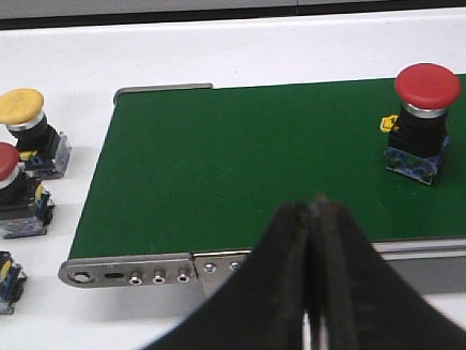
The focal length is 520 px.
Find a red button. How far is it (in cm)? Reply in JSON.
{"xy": [430, 87], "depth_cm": 31.3}
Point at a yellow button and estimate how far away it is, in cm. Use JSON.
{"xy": [19, 105], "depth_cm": 40.6}
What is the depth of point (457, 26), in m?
0.588
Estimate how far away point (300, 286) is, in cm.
8.3
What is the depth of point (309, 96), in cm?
41.5
